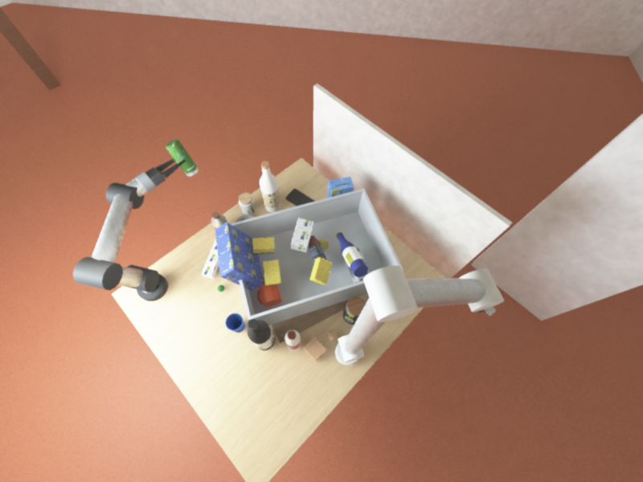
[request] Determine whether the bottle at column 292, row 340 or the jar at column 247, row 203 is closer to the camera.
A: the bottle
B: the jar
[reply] A
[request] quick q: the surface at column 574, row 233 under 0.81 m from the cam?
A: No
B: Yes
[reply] A
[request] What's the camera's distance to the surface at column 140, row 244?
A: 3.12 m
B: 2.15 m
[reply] B
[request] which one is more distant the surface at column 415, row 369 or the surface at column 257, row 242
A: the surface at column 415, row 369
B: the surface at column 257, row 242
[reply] A
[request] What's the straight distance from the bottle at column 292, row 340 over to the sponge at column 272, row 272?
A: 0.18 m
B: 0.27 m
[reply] B
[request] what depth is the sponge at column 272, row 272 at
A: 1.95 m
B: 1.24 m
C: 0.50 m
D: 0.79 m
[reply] B
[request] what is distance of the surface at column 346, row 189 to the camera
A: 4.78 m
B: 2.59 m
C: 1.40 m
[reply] C
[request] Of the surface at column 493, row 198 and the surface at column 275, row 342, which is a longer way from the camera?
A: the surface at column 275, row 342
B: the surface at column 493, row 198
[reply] B
